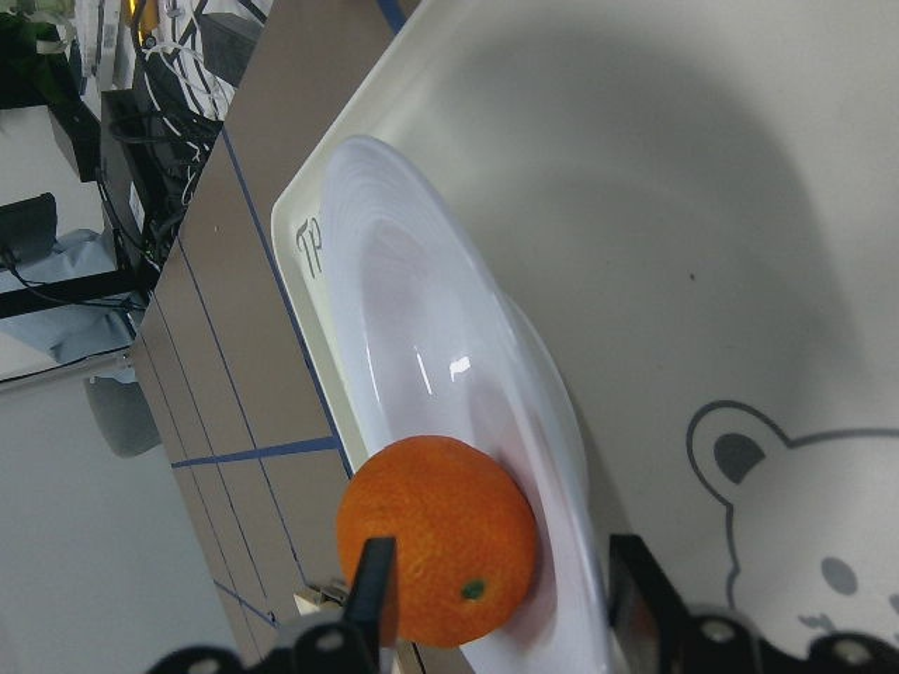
- Would the gripper have to move left or right to meet the orange?
- Left.
- How far ahead, along the approach direction, is the orange from the gripper fingers? No need to be exact.
- Still 3 cm.
